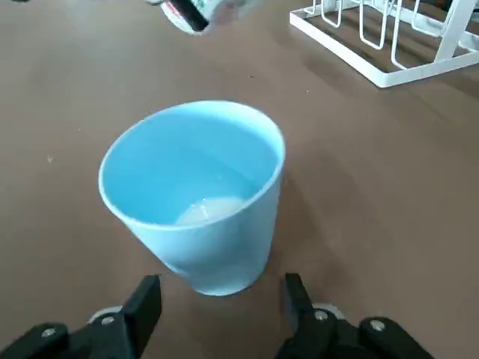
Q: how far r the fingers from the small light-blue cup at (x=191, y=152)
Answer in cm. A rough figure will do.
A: 7 centimetres.
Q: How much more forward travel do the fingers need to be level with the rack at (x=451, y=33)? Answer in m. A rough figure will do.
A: 0.13 metres.
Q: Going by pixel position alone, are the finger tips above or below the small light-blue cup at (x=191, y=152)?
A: Below.
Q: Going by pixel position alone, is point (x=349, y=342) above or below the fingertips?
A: Below.
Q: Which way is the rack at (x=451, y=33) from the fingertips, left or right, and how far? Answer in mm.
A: 202 millimetres right.
